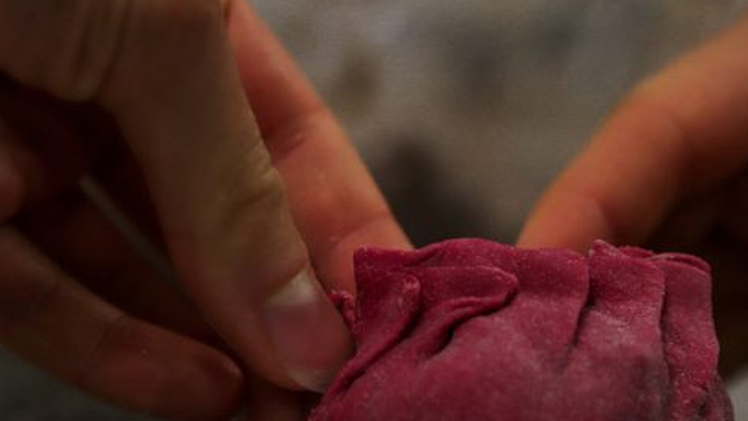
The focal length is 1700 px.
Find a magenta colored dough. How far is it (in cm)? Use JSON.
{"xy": [528, 365], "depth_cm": 24.2}
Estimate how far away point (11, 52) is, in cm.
24.7
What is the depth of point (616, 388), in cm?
24.1
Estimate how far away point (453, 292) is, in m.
0.26
